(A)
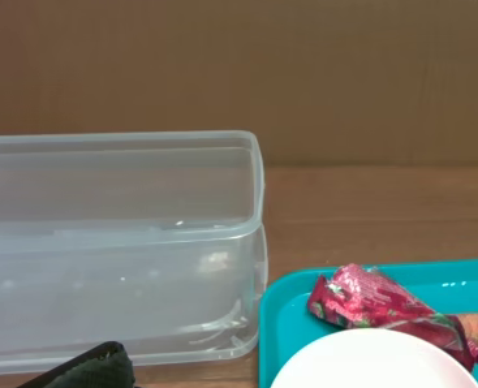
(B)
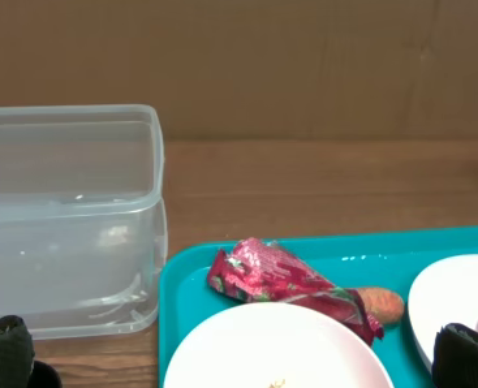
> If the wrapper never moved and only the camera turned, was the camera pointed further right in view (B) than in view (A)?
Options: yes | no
yes
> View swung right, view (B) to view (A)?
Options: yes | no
no
